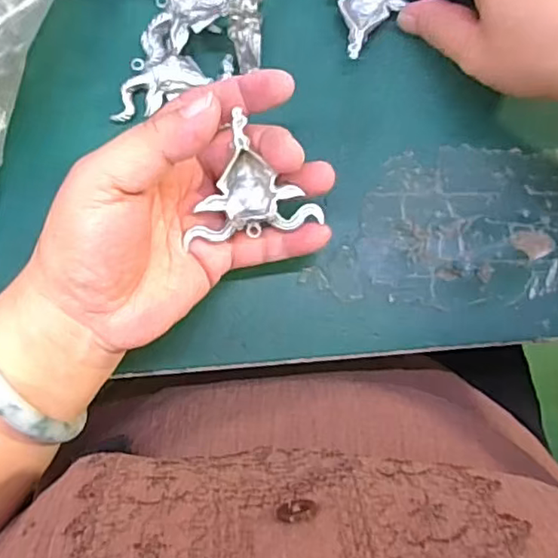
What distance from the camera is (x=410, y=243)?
0.996 feet

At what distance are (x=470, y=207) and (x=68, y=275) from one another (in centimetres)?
20.1

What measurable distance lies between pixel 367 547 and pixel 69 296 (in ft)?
0.437

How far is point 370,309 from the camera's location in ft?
0.985

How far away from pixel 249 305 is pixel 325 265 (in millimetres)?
43

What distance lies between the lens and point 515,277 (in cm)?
30.4

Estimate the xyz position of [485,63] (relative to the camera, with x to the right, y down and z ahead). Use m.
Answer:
(0.091, -0.097, 0.267)

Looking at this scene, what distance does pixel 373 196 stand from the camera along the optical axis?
1.005 ft

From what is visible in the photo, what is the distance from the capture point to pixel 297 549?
174mm

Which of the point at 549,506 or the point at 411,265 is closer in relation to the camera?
the point at 549,506

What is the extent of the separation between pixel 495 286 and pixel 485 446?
7.8cm

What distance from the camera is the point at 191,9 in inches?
10.93

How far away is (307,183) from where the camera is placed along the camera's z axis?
10.21 inches

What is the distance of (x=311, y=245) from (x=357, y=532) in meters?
0.124

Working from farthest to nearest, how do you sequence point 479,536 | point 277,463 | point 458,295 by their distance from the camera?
point 458,295 → point 277,463 → point 479,536

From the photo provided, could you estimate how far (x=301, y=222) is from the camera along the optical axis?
0.264 metres

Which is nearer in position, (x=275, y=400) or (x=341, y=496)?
(x=341, y=496)

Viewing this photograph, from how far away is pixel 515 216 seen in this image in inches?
12.08

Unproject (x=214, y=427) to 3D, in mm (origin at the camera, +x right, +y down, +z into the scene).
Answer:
(-33, 74, 296)

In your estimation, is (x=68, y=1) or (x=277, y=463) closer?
(x=277, y=463)

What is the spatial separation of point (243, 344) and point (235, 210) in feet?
0.233

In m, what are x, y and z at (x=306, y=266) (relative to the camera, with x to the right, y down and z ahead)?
(0.013, -0.007, 0.302)

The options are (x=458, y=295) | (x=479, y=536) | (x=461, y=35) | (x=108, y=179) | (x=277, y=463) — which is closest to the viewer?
(x=479, y=536)
